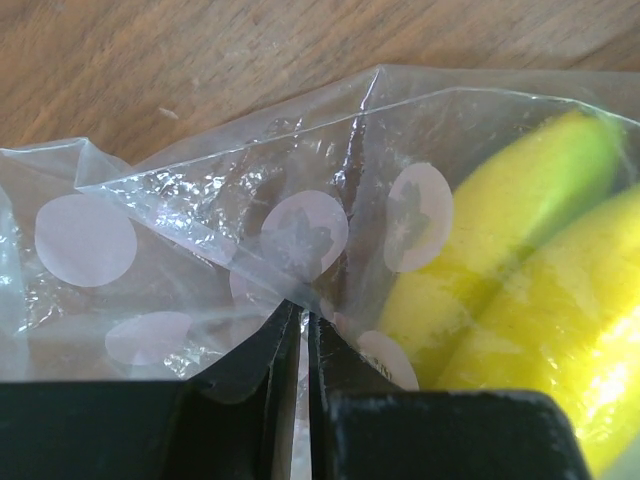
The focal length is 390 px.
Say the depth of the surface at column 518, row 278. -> 8.7 centimeters
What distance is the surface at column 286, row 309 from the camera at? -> 12.4 centimeters
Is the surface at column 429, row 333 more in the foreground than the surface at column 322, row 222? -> Yes
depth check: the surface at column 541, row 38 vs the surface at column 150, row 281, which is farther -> The surface at column 150, row 281
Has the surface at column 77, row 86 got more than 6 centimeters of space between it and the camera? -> Yes
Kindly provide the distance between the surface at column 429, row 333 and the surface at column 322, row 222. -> 4.9 centimeters
